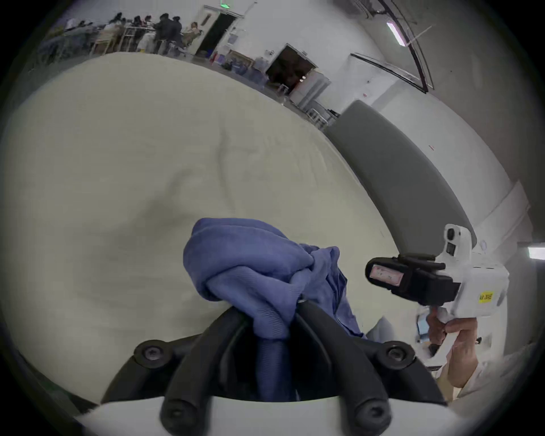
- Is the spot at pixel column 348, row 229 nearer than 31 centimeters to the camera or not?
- No.
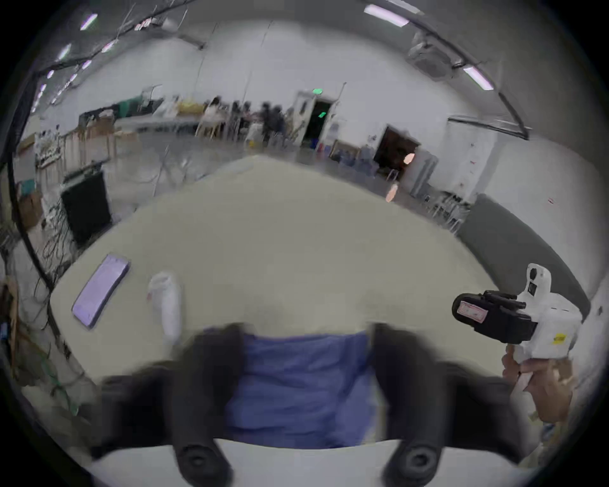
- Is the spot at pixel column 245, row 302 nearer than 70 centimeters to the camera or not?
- Yes.
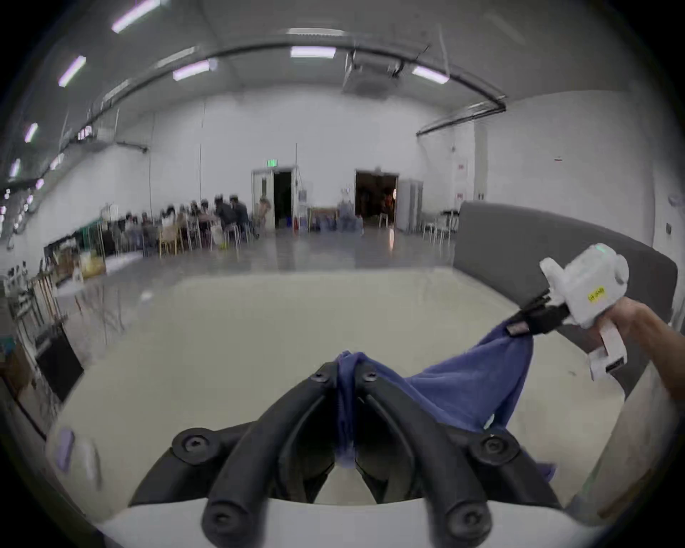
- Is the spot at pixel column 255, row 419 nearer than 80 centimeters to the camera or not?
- Yes.
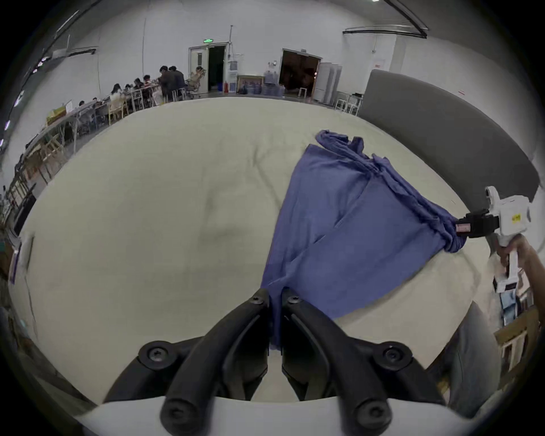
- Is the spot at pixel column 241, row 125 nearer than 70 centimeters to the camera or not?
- Yes.
